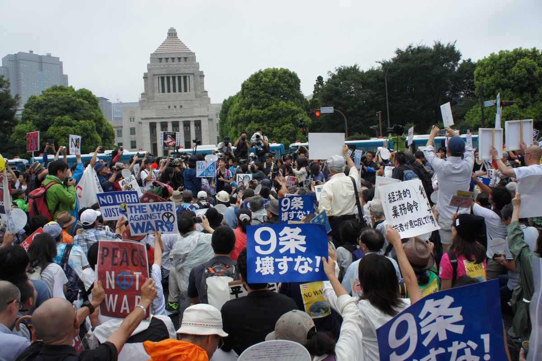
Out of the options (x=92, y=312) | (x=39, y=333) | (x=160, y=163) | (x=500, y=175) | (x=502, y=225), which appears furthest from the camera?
(x=160, y=163)

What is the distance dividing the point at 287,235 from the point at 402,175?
185 inches

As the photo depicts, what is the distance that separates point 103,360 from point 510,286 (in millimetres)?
4527

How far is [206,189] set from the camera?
33.0 feet

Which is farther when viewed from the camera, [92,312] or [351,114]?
[351,114]

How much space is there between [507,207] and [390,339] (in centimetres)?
375

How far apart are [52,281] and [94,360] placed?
1986mm

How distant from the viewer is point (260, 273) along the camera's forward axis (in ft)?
10.4

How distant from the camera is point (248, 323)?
312cm

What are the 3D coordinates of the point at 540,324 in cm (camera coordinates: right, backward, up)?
(137, -218, -73)

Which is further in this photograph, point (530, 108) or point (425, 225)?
point (530, 108)

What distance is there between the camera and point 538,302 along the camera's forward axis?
2197 mm

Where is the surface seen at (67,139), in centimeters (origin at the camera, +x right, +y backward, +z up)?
(-2352, -4956, 474)

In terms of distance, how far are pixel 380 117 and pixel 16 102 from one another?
39157 millimetres

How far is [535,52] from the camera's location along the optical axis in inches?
1464

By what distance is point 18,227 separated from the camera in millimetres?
5559

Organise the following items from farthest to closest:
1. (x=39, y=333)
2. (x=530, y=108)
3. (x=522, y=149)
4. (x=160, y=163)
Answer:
(x=530, y=108) > (x=160, y=163) > (x=522, y=149) > (x=39, y=333)

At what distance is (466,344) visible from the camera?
7.41 feet

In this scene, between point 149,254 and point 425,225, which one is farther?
point 149,254

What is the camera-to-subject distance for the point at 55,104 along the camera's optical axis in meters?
50.6

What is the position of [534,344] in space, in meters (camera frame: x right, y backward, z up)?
(1.36, -2.21, -0.85)

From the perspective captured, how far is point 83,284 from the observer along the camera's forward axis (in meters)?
4.41

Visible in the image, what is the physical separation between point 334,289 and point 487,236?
3341 mm
